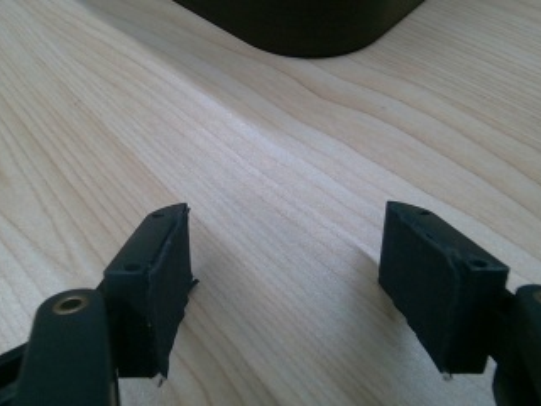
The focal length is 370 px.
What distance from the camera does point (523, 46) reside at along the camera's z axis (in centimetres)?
16.6

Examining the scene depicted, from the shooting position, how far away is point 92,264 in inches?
4.24

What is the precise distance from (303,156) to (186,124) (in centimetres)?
4.5

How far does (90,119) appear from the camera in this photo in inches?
5.41

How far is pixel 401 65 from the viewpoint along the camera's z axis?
0.16m

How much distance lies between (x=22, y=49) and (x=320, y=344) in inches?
6.81

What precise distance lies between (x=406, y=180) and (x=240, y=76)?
0.08m

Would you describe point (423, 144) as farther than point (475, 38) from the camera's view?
No

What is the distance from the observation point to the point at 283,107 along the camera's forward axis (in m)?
0.14

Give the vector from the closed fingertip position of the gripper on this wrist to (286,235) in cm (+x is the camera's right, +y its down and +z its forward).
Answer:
(0.1, 0.4, 0.2)

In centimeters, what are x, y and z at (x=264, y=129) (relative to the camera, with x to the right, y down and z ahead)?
(-0.2, -2.7, 13.7)

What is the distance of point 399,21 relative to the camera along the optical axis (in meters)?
0.17

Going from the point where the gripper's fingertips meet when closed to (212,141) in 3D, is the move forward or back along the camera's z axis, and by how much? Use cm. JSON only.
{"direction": "forward", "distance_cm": 2.0}

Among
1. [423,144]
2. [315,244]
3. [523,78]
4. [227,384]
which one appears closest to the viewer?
[227,384]

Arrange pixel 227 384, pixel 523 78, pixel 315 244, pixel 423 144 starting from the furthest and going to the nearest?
pixel 523 78 → pixel 423 144 → pixel 315 244 → pixel 227 384

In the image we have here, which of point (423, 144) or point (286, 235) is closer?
point (286, 235)

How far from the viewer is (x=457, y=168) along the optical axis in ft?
0.43

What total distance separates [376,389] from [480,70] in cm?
13.6

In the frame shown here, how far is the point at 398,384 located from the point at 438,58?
0.437ft

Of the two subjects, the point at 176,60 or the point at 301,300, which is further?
the point at 176,60

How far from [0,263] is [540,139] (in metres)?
0.19

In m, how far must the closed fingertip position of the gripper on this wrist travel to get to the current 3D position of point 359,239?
0.02

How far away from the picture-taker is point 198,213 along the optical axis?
0.12 metres

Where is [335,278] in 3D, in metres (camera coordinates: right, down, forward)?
(0.019, 0.022, 0.108)

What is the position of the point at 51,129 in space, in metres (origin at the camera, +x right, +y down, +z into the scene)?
(-0.083, -0.028, 0.134)

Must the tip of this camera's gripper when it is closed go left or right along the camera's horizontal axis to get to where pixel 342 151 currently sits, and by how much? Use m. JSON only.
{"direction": "right", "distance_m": 0.022}

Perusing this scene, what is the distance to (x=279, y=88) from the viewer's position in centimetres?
14.8
